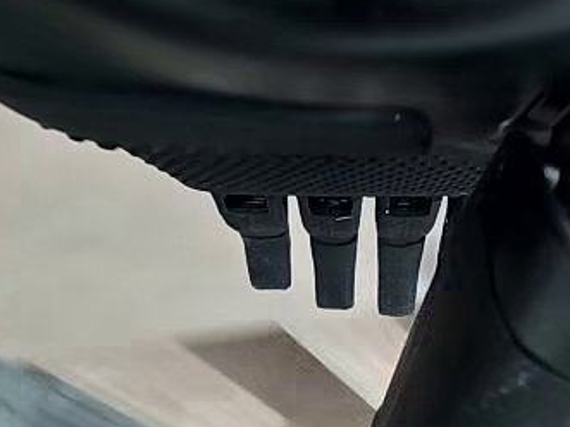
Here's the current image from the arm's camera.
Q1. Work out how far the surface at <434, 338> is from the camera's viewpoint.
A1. It's about 61mm away.

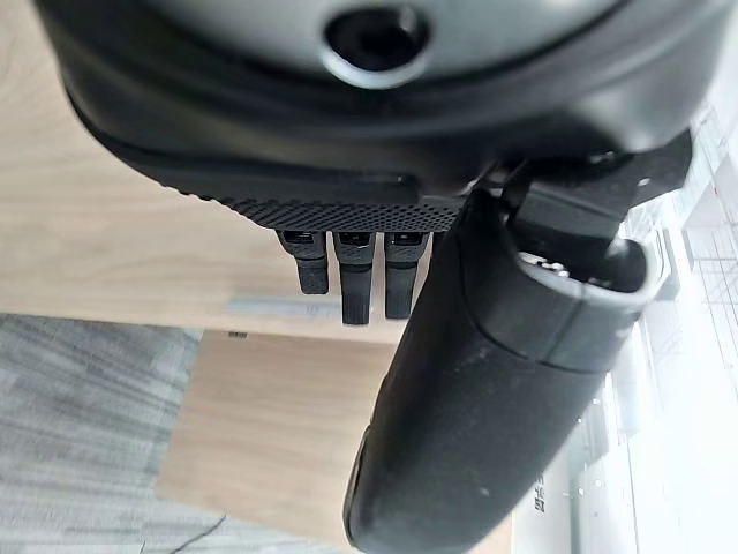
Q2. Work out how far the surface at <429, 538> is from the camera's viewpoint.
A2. It's about 80mm away.

